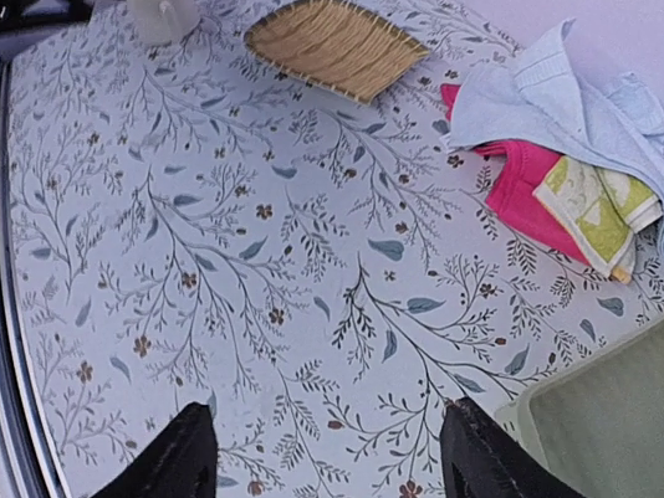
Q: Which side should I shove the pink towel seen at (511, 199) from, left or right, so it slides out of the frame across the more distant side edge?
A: right
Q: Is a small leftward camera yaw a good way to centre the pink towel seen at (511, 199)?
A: no
